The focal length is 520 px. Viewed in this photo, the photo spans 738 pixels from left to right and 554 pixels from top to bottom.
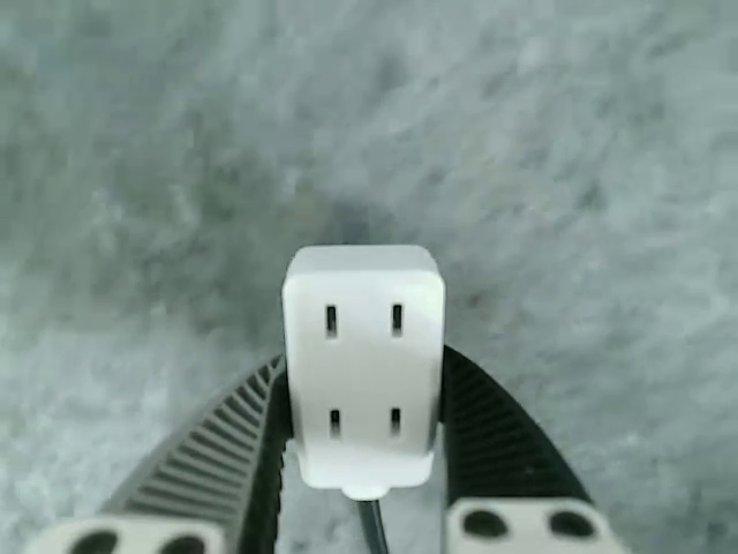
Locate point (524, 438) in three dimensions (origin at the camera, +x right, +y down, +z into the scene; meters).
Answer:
(0.028, 0.028, 0.092)

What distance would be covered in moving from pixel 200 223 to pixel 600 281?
99mm

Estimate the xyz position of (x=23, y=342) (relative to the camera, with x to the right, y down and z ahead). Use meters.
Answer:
(-0.086, 0.016, 0.130)

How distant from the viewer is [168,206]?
0.118 meters

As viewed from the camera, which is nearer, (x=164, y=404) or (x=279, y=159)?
(x=279, y=159)

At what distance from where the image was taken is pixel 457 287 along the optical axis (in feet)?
0.427

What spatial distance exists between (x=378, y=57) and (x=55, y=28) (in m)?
0.064

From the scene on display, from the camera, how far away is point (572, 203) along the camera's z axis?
4.82 inches

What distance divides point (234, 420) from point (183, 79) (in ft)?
0.226

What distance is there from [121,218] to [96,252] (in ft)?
0.036

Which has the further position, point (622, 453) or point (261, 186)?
point (622, 453)

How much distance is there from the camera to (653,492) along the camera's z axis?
165 millimetres

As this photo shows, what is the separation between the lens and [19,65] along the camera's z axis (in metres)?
0.104

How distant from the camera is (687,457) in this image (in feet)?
0.522

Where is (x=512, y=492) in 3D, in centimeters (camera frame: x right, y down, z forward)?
(2.2, 3.3, 8.0)

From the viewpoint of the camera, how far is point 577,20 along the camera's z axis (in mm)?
106

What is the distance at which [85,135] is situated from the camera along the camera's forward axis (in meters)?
0.110

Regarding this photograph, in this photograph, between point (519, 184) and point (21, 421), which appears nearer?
point (519, 184)

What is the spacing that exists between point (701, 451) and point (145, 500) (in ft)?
0.519

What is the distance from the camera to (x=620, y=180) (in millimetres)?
121

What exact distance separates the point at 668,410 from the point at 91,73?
16.9cm
